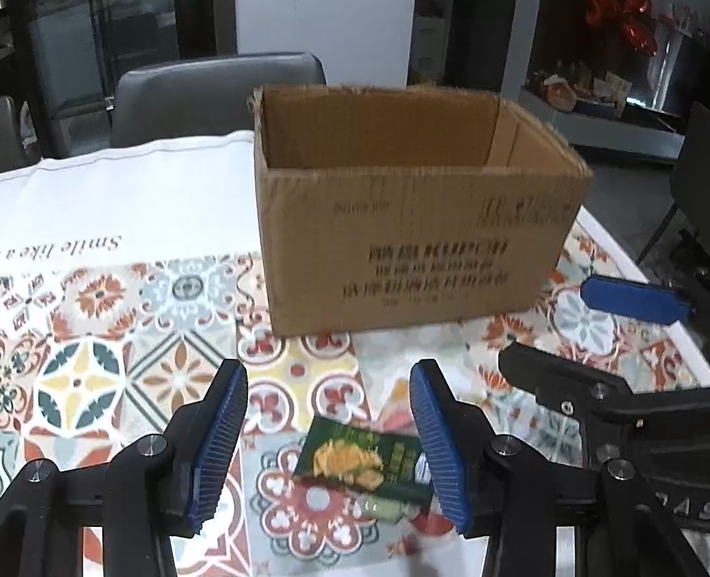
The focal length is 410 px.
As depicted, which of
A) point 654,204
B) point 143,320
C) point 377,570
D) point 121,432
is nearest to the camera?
point 377,570

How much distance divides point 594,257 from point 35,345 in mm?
594

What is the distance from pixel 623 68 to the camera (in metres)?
1.971

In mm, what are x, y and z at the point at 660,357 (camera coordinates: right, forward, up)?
(308, 320, -74)

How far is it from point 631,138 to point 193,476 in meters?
2.938

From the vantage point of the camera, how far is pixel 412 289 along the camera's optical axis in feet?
0.971

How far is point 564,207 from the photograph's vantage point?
25.9 centimetres

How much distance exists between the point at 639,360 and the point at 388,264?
0.896 ft

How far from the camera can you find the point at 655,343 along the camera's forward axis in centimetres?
33.2

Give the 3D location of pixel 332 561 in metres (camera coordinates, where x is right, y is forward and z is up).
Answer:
(-0.010, 0.201, -0.163)

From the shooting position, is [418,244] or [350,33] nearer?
[418,244]

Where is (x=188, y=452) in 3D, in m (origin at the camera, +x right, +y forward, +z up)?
(-0.036, 0.079, -0.037)

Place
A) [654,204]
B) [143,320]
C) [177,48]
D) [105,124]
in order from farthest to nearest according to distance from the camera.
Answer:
[654,204] → [105,124] → [177,48] → [143,320]

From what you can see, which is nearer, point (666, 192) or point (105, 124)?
point (105, 124)

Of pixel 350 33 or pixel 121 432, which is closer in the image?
pixel 121 432

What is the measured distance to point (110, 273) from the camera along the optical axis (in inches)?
13.88

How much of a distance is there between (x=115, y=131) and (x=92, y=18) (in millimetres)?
917

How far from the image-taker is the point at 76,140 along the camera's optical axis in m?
1.272

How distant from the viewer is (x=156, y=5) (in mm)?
996

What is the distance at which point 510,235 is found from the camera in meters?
0.269

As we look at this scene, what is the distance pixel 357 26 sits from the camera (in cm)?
113.9

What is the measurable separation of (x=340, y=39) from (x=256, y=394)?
126.1 cm

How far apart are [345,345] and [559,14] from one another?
257.7cm
